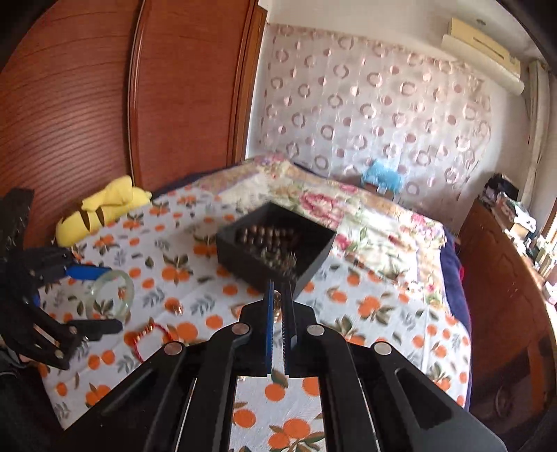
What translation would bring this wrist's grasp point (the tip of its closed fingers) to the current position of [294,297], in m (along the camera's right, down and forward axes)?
(0.021, 0.045, 0.137)

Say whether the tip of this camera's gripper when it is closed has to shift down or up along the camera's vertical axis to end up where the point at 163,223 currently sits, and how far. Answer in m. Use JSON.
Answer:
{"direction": "up", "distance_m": 0.058}

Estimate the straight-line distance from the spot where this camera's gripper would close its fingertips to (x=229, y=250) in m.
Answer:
0.159

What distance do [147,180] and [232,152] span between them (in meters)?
0.645

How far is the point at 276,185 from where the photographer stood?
1.244 meters

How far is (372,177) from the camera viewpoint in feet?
5.918

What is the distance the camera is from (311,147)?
2007mm

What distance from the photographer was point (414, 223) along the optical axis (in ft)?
3.666

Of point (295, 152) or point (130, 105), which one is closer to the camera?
point (130, 105)

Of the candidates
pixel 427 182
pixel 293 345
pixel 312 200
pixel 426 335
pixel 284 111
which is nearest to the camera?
pixel 293 345

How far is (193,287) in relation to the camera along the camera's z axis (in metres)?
0.270

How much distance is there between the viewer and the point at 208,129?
107.6cm

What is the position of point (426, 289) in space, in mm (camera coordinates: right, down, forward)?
(607, 225, 696)

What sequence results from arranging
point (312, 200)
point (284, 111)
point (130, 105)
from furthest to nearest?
point (284, 111) > point (312, 200) > point (130, 105)

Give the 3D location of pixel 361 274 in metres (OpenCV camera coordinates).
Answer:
(0.136, 0.065, 0.327)

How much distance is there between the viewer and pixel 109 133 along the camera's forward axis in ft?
1.966

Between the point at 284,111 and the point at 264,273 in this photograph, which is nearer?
the point at 264,273

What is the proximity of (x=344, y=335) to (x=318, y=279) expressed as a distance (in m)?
0.097

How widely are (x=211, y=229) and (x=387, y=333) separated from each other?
13.02 inches

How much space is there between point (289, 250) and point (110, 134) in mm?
866

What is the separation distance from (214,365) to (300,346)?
34mm

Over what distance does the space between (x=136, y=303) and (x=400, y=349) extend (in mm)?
358

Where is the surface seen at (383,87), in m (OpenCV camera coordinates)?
(0.935, -1.298, 1.383)

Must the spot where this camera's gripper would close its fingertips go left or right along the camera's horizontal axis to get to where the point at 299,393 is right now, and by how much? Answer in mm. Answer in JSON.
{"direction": "right", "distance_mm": 22}

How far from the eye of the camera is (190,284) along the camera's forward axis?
0.273 metres

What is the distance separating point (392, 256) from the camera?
846 millimetres
